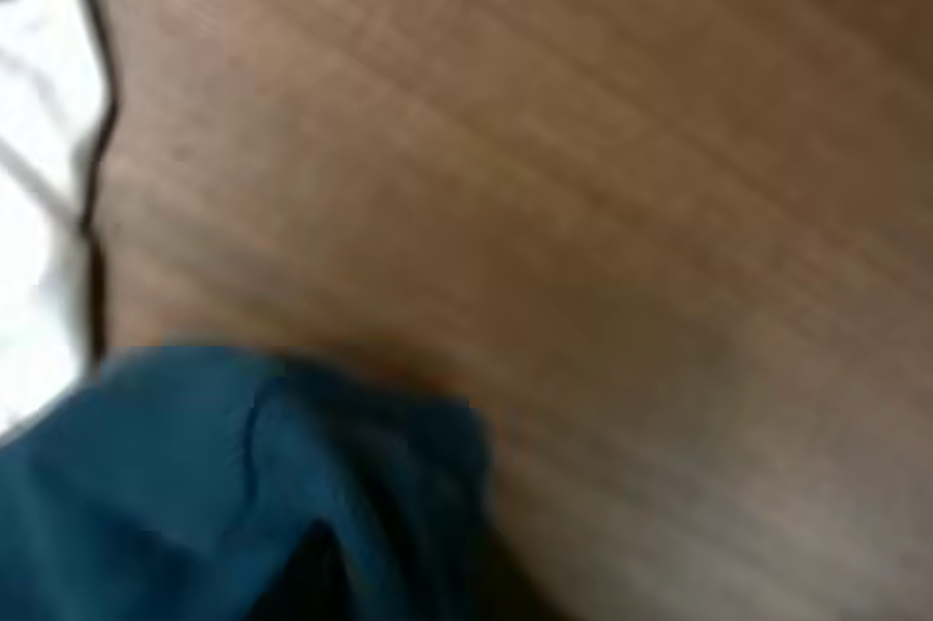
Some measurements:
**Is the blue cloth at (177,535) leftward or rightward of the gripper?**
left

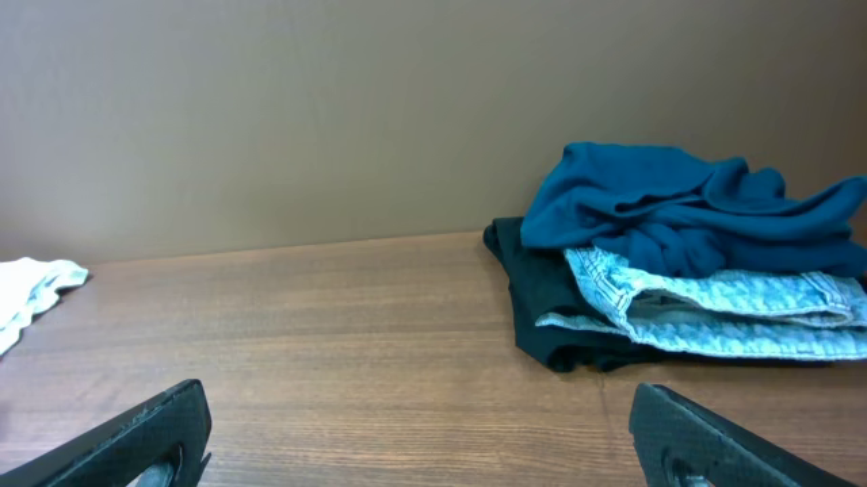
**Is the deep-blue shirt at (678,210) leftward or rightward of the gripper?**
right

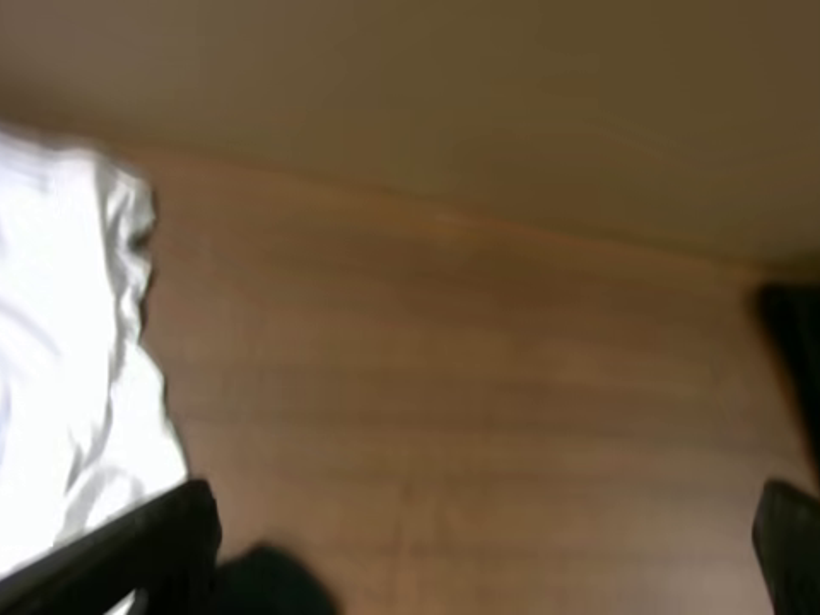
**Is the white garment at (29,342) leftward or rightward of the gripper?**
left

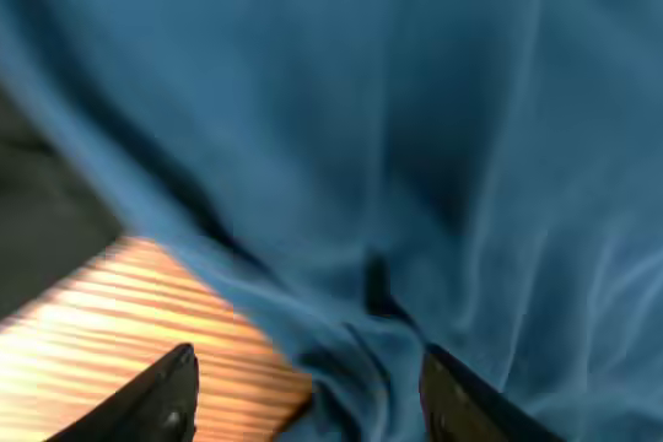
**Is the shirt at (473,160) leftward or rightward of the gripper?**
right

